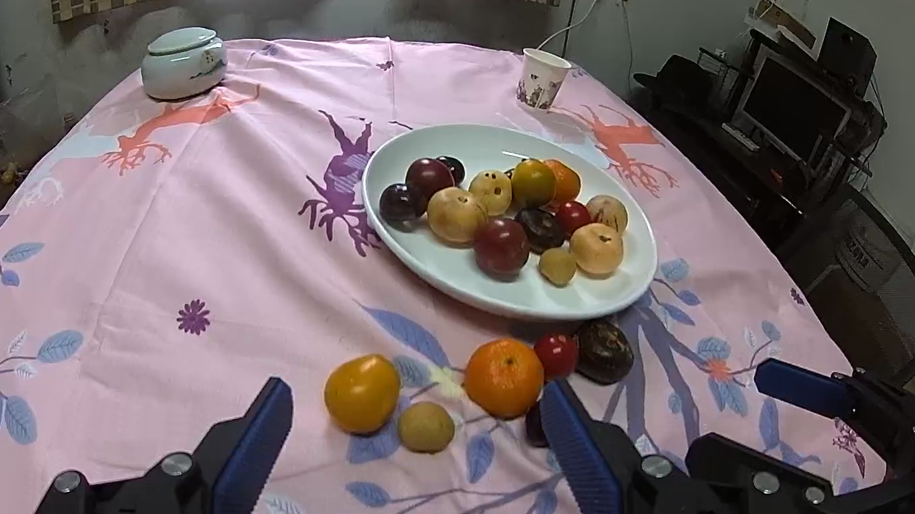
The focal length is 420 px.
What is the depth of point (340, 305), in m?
0.266
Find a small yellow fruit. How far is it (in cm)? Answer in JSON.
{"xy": [361, 388], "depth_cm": 20.0}
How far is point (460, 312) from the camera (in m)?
0.276
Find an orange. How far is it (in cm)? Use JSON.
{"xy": [503, 376], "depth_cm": 21.5}
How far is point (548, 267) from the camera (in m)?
0.296
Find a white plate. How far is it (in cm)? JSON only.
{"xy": [503, 142], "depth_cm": 41.8}
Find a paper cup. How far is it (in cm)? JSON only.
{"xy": [544, 72], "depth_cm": 50.2}
